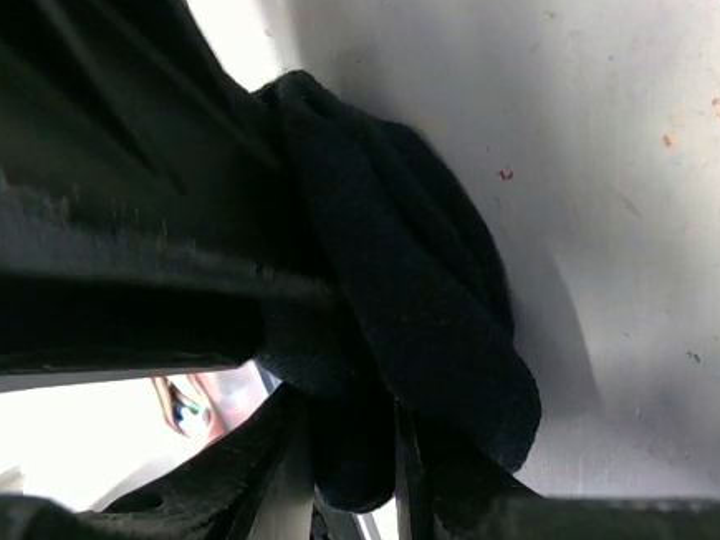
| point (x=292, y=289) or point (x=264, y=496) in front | point (x=264, y=496) |
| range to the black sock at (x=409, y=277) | 9.7 cm |
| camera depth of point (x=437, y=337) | 9.7 cm |
